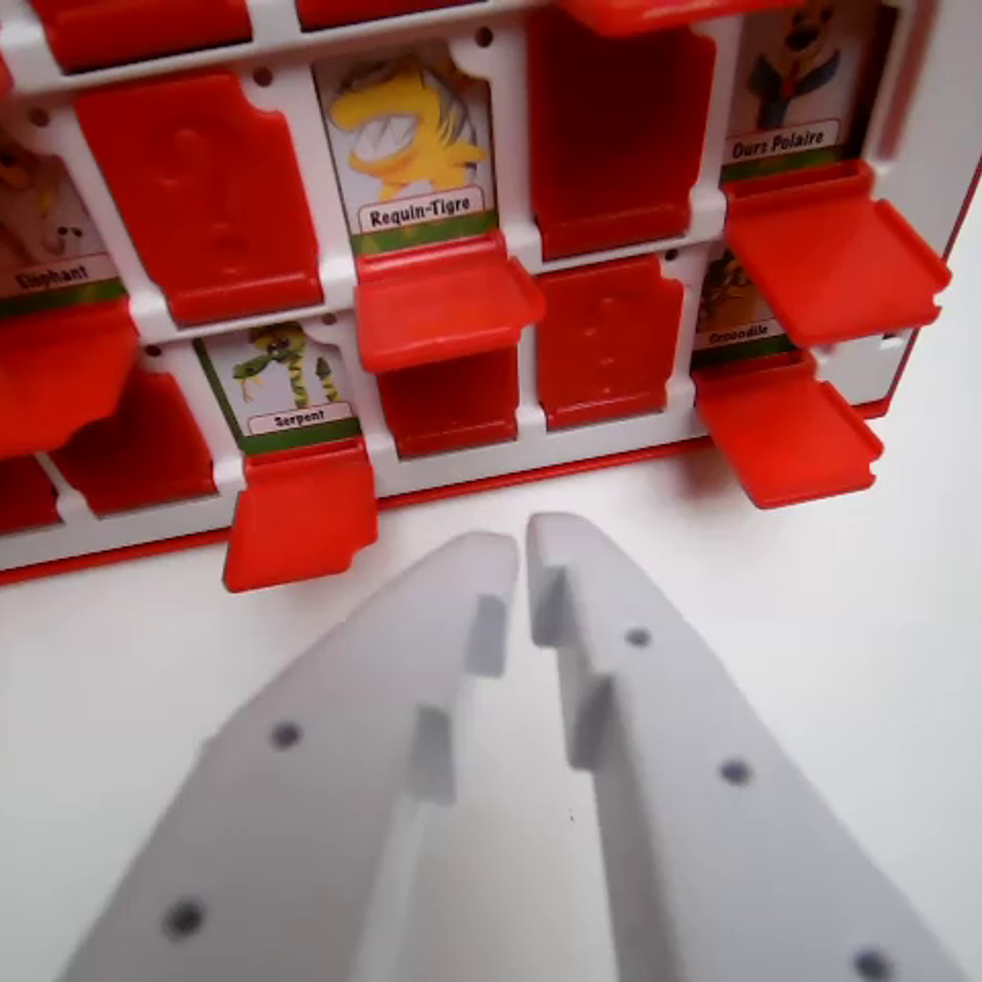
### distance from the Elephant card @ (11,205) to the Serpent card @ (281,381)? A rough figure will do.
About 5 centimetres apart.

### Of the game board @ (406,461) and the Requin-Tigre card @ (406,140), which lies nearer to the camera?
The Requin-Tigre card is closest.

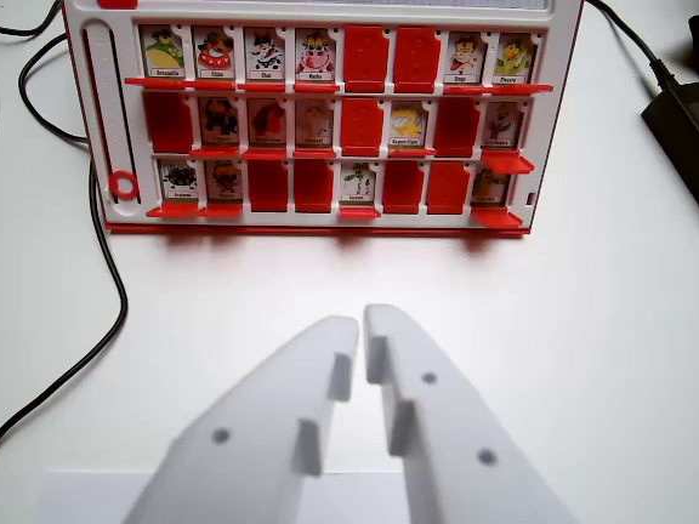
### distance from the eighth @ (515,57) to the white sheet @ (72,520)? A rough figure will do.
About 37 centimetres apart.

### Of the white sheet @ (72,520) and the seventh card @ (465,57), which lies nearer to the camera?
The white sheet is closest.

